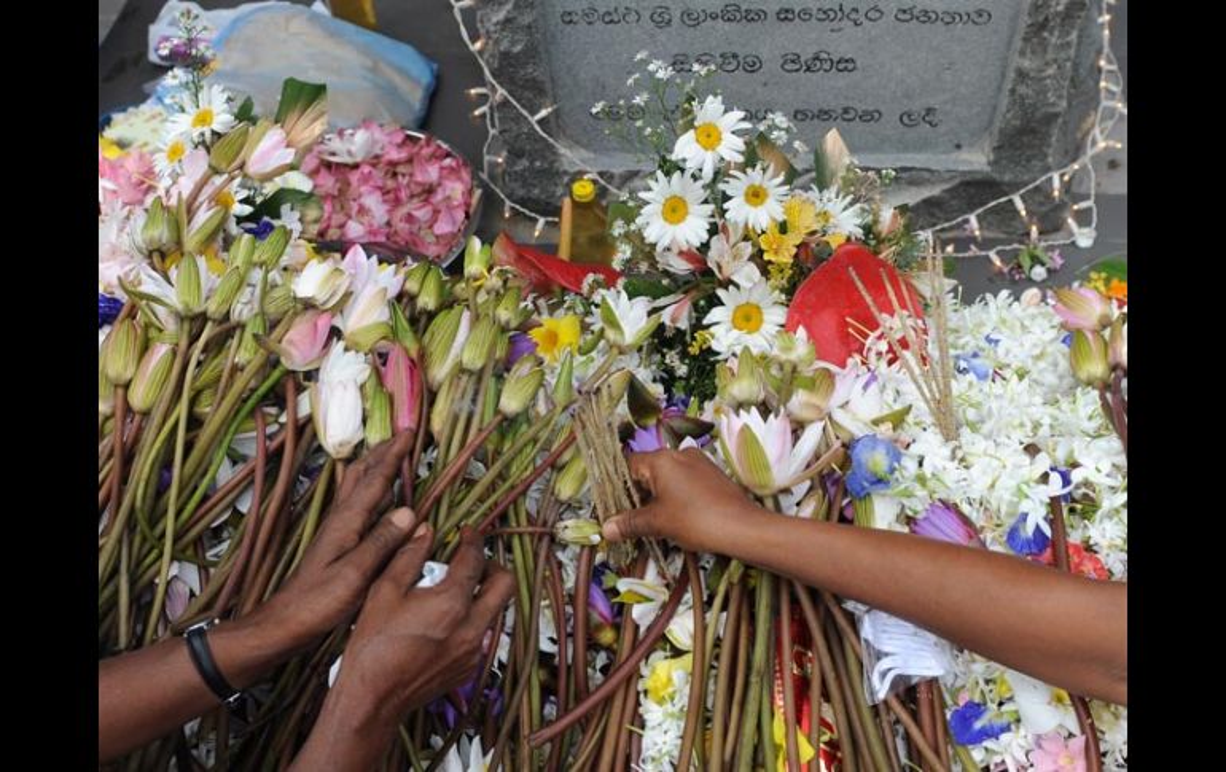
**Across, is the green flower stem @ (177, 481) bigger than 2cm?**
No

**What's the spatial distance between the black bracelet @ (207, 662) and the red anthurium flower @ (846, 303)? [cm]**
65.8cm

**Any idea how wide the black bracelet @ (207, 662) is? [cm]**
1.3cm

